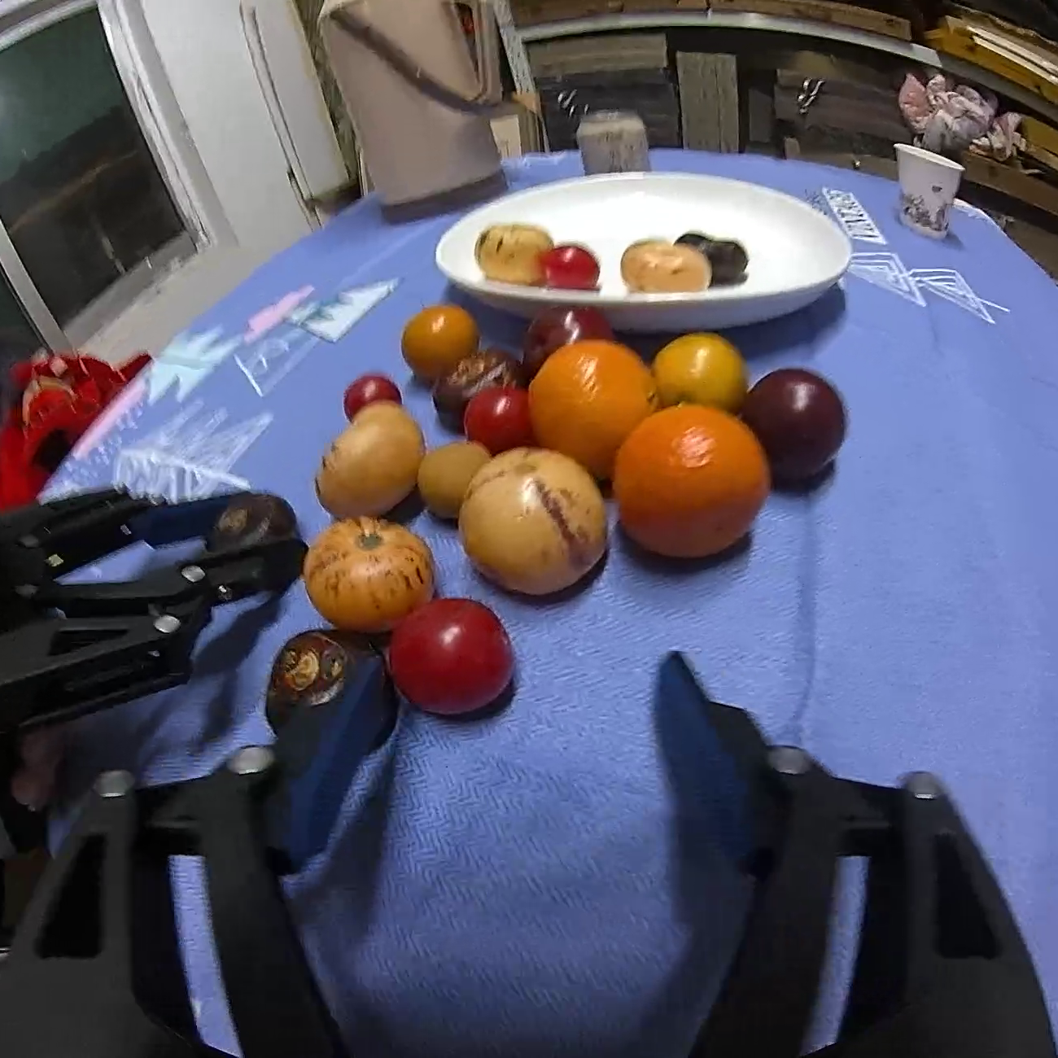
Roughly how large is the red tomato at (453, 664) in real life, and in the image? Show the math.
Real size: about 3.1 cm
Edges: (423, 604), (477, 711)
Apparent size = sqrt((477 - 423)^2 + (711 - 604)^2) = 120 px
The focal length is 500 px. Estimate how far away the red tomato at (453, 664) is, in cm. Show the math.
Depth = focal length * real size / apparent size = 500 * 3.1 / 120 = 12.9 cm
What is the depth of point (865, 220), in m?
0.308
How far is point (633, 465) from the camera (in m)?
0.134
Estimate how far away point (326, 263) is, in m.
0.448
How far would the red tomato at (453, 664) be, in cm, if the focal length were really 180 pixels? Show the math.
Depth = focal length * real size / apparent size = 180 * 3.1 / 120 = 4.7 cm
